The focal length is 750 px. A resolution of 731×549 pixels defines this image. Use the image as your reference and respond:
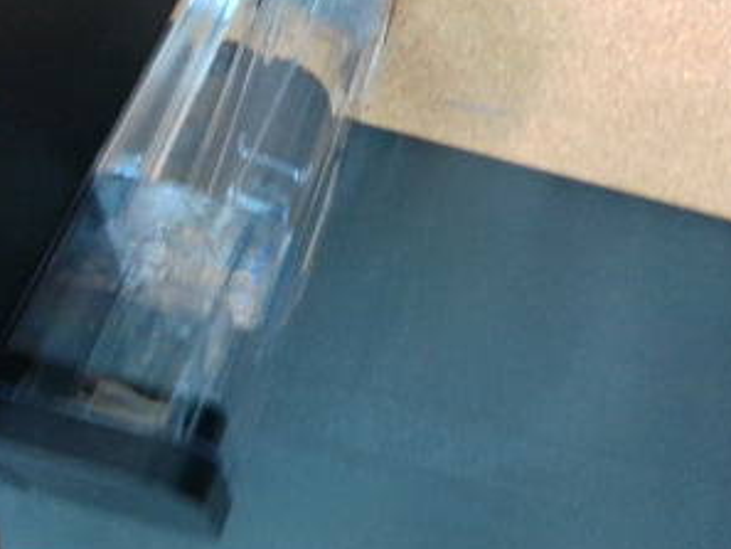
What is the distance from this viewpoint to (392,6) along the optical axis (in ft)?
1.325

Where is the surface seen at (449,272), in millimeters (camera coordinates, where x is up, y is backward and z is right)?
(2, -492, 55)

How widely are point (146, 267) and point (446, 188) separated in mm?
306

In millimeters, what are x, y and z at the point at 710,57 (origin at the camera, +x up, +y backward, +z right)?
(119, -409, 189)

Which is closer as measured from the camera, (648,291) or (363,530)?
(363,530)

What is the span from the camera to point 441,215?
20.12 inches

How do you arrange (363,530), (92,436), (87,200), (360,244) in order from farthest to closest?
(360,244) > (363,530) > (87,200) > (92,436)

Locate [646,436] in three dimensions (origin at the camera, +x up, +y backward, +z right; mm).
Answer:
(-98, -456, 170)

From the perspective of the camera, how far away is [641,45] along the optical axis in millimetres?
414

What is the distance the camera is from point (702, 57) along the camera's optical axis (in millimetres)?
411

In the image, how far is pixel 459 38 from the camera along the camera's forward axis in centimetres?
44.2

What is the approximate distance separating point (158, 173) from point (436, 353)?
24.5cm

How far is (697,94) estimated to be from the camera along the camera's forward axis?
435 millimetres

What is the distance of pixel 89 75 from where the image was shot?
0.248m

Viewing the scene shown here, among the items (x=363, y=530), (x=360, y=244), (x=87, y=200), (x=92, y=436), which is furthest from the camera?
(x=360, y=244)

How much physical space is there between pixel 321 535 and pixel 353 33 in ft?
0.855

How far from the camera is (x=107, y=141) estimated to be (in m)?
0.271

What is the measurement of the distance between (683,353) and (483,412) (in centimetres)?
14.1

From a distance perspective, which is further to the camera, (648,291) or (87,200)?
(648,291)

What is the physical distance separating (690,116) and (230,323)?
33.4cm

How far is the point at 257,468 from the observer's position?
42.4 cm

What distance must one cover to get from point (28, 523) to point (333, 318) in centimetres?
19.7

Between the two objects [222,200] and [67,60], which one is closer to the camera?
[67,60]
